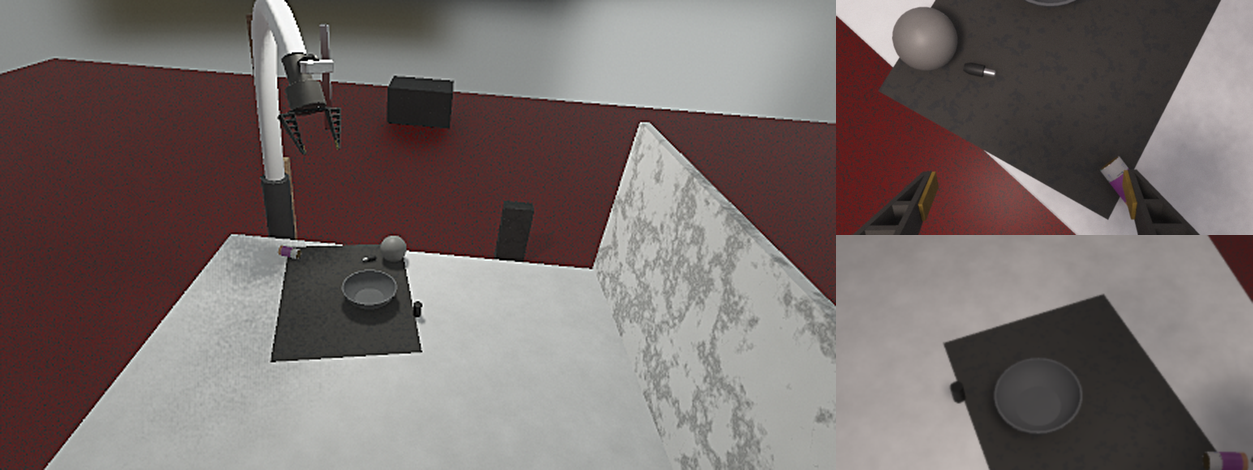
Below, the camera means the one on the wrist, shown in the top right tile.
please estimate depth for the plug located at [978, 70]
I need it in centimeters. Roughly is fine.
Around 44 cm

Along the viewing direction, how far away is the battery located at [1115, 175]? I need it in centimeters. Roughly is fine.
Around 42 cm

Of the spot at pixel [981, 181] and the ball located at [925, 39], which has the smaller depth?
The ball located at [925, 39]

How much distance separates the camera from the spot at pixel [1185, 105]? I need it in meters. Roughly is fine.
Around 0.46 m

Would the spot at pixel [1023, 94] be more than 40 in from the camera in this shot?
No

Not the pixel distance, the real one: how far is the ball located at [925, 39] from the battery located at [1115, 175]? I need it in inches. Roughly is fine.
Around 9 in

